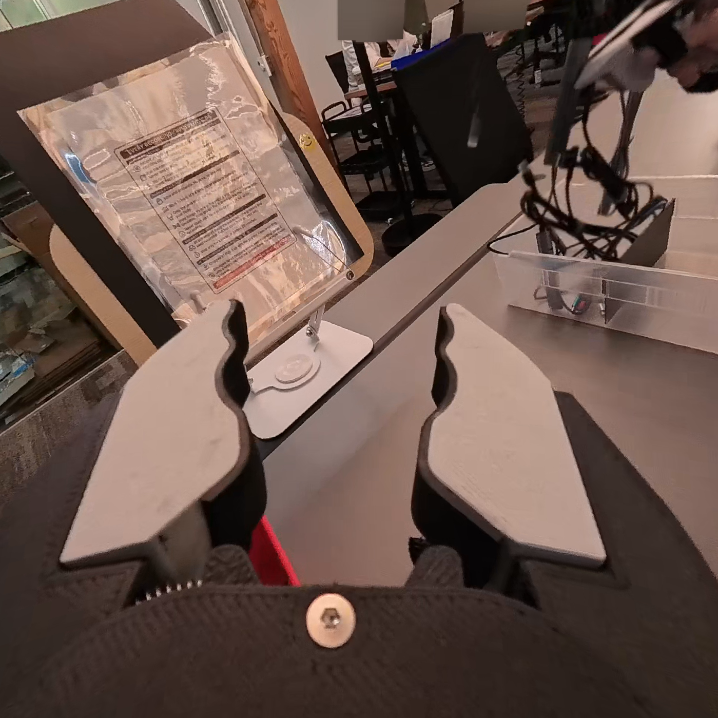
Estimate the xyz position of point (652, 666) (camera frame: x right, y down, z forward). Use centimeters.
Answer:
(3.5, 3.6, 5.3)

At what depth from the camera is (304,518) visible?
0.457 meters

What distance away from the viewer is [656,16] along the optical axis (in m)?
0.380

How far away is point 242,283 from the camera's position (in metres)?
0.482

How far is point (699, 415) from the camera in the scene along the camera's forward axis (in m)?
0.407

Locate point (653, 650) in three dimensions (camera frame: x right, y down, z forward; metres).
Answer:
(0.036, 0.035, 0.055)

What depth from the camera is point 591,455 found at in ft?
0.258

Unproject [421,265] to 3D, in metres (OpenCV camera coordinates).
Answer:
(0.115, -0.183, 0.779)

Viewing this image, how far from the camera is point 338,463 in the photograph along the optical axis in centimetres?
49.8

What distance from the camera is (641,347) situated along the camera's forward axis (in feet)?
1.592

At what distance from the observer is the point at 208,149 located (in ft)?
1.479

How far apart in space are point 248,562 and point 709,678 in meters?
0.058

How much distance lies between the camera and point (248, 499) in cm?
7.4
